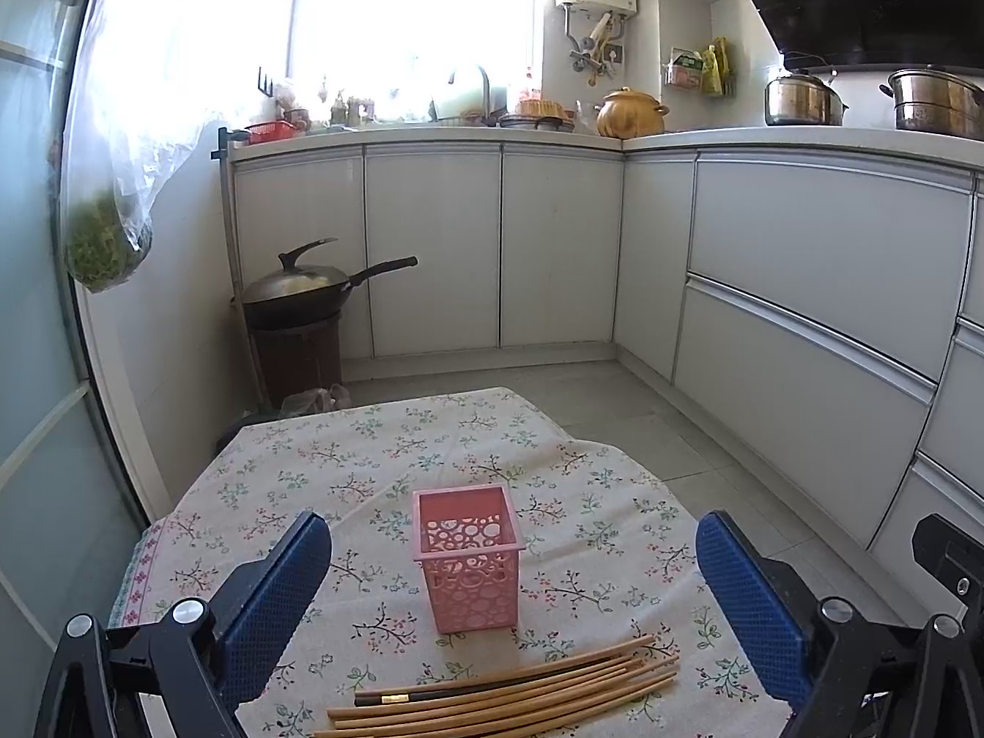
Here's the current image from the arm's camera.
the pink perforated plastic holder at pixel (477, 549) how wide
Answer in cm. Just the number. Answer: 6.9
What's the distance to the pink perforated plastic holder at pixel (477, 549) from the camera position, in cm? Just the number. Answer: 29.2
